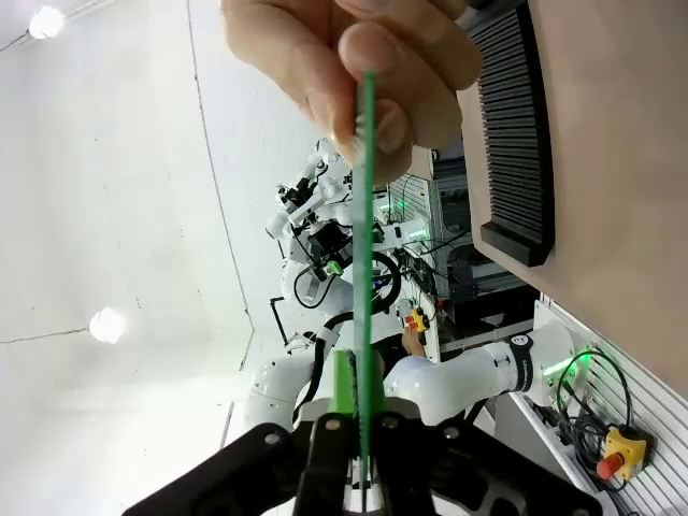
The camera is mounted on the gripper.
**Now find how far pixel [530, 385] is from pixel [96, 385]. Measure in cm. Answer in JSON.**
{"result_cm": 547.0}

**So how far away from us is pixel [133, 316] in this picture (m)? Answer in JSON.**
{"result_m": 4.922}

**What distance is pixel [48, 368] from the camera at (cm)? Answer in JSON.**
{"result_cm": 417.5}

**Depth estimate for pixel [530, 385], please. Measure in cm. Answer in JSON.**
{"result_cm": 73.0}

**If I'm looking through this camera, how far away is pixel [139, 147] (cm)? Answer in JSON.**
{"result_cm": 420.8}

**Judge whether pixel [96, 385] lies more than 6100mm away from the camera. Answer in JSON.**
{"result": false}

